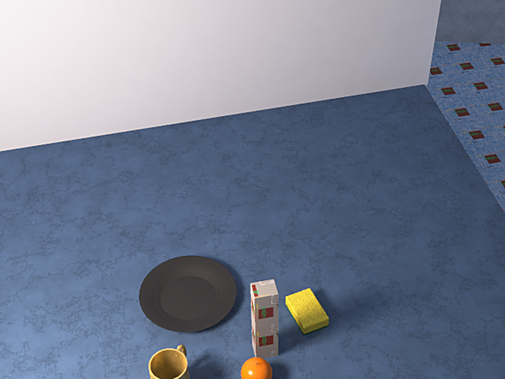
* **the mug at x=170, y=364 camera range:** 1.70 m.
* **measured depth of the sponge at x=307, y=311:** 1.82 m.
* **depth to the box at x=264, y=318:** 1.67 m.
* **depth to the spot at x=233, y=164:** 2.21 m.
